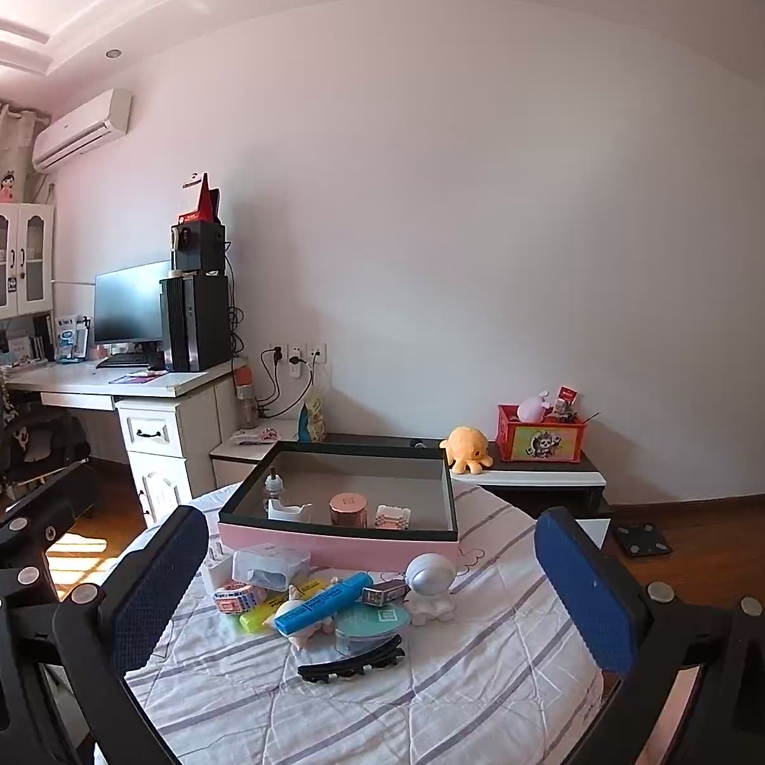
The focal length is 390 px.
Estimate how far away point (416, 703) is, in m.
0.243
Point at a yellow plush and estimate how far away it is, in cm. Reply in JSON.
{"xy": [465, 447], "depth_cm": 133.7}
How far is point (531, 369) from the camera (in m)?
1.516
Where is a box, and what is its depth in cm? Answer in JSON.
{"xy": [550, 439], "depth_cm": 135.9}
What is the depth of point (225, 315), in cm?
154.0
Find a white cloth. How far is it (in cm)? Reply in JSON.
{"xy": [490, 697], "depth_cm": 24.1}
